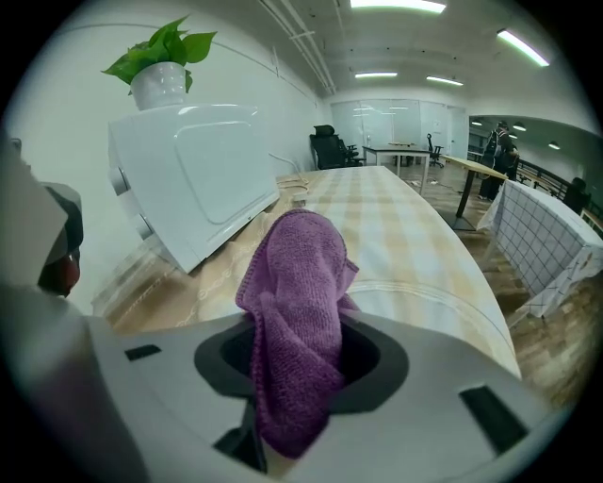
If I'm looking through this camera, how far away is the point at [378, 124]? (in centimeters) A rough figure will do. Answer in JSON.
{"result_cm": 375}
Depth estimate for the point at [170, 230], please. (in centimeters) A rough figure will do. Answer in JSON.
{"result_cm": 16}
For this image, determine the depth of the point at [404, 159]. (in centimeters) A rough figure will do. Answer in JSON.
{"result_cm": 383}
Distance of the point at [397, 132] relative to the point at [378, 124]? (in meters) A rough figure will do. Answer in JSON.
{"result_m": 0.70}
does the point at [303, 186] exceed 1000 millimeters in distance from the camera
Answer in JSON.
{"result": false}
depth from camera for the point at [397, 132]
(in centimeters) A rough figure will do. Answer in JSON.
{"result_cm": 359}
